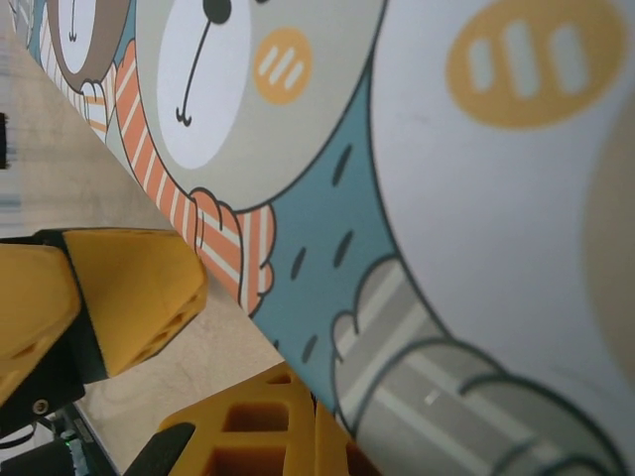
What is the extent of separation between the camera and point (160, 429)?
0.205ft

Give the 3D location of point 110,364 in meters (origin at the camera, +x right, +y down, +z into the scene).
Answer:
(-0.076, 0.048, 0.144)

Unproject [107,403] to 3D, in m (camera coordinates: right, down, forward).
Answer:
(-0.180, 0.145, 0.336)

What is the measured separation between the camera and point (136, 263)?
13.3 cm

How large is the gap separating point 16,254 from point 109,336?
0.236 ft

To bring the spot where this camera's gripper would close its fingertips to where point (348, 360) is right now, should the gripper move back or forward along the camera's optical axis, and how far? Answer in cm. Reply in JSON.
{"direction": "back", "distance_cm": 4.5}

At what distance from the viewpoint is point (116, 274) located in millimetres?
137

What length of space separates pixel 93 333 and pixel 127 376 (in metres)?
0.175

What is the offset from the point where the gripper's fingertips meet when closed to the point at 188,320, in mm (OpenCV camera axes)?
(-51, 0, 60)

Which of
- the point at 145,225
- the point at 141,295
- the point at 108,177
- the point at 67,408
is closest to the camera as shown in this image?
the point at 141,295

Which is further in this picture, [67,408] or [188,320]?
[67,408]

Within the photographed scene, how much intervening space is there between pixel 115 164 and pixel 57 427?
1.102 feet

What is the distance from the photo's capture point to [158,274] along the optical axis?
0.131 m

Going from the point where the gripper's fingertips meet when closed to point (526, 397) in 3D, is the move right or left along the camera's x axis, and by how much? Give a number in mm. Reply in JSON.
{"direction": "right", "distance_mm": 18}

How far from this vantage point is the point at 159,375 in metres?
0.249

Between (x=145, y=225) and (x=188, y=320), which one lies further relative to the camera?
(x=145, y=225)

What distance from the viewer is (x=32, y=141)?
446 millimetres

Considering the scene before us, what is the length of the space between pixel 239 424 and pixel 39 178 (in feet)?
1.582

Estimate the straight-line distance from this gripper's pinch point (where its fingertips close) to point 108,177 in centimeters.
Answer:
24.8

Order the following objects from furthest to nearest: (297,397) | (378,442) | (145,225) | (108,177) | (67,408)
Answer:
(67,408) → (108,177) → (145,225) → (297,397) → (378,442)

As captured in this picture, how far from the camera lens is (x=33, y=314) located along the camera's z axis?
0.261ft

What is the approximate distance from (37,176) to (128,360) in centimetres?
40.9

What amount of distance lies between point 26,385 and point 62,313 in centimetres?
7.9

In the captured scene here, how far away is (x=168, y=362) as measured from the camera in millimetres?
237

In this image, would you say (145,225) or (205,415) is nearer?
(205,415)

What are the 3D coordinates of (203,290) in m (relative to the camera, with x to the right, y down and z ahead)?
(-0.038, 0.019, 0.134)

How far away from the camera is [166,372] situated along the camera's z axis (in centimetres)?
24.1
